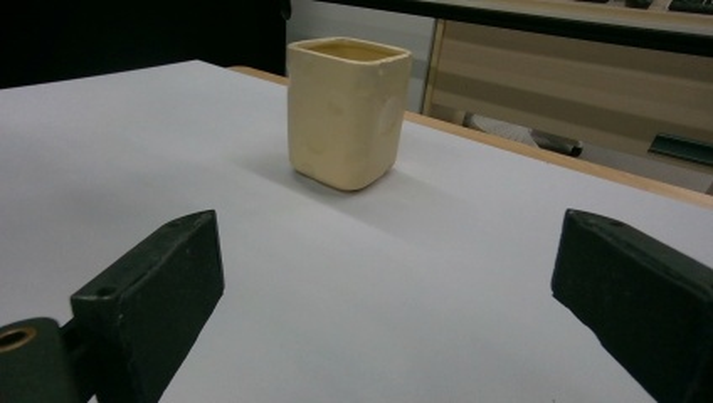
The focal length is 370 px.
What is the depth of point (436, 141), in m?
0.43
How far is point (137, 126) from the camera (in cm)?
39.9
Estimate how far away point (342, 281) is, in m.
0.23
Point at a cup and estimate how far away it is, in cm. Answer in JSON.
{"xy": [350, 73], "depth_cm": 25.3}
